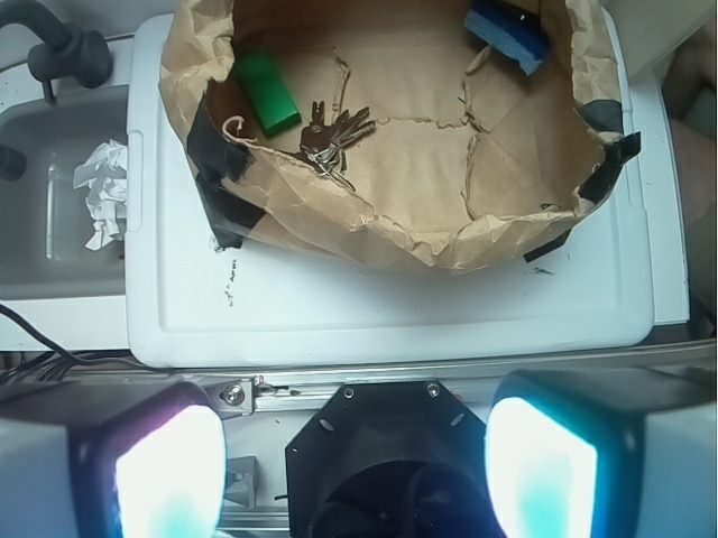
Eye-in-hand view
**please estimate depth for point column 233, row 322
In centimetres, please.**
around 28.2 centimetres

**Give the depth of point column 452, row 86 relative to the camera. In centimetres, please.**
around 28.9 centimetres

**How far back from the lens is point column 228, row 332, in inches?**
around 11.1 inches

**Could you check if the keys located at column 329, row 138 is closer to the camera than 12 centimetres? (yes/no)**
no

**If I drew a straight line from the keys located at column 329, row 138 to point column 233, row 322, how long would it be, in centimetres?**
around 15.9 centimetres

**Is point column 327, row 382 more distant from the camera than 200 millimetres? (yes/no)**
yes

